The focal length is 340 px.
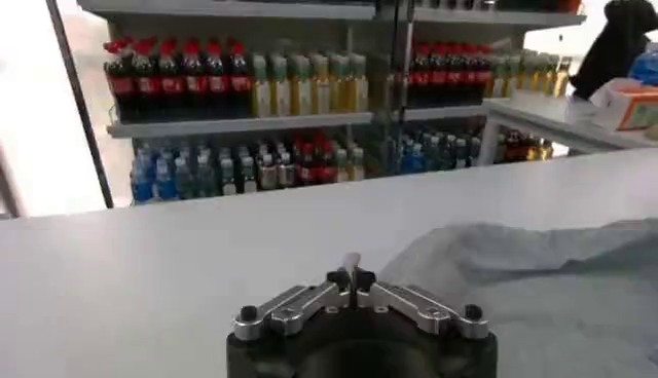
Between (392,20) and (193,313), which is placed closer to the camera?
(193,313)

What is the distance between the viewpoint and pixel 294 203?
0.447m

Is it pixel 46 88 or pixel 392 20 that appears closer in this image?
pixel 392 20

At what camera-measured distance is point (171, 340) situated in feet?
0.813

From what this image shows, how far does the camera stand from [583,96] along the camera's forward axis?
1301mm

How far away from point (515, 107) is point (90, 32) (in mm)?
1517

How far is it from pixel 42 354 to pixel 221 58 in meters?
1.045

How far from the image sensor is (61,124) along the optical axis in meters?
1.545

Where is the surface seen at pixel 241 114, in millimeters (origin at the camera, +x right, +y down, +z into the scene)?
(-305, -271, 1163)

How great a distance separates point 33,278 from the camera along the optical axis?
30.7 cm

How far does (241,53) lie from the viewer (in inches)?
43.71

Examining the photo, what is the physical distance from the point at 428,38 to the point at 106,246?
62.64 inches

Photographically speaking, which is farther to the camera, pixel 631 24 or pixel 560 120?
pixel 631 24

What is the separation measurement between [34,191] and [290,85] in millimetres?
1400

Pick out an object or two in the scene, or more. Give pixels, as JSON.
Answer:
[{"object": "shirt", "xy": [536, 277]}]

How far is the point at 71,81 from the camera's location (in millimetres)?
896

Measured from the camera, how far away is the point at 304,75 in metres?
1.187

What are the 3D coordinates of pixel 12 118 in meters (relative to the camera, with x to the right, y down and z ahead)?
(-1.400, -0.330, 1.488)
